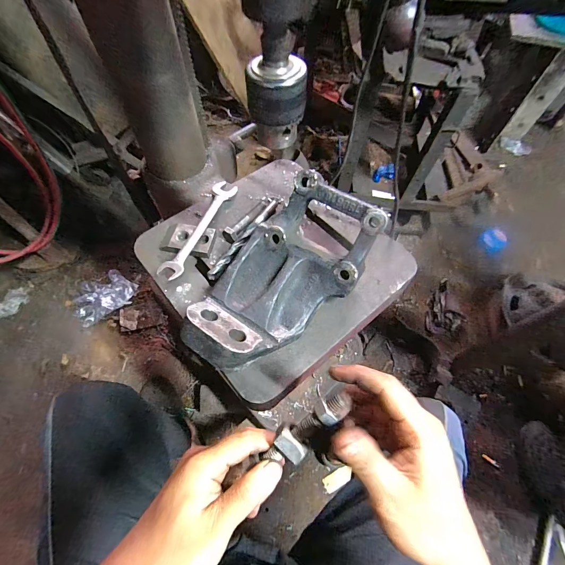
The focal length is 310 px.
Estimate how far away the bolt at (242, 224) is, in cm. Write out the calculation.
Endpoints: (225, 239), (266, 199)
True size ≈ 8.4 cm
Apparent size = √((266 - 225)² + (239 - 199)²) = 57 px
Distance from the camera = focal length × true size / apparent size = 310 × 8.4 / 57 = 45.7 cm
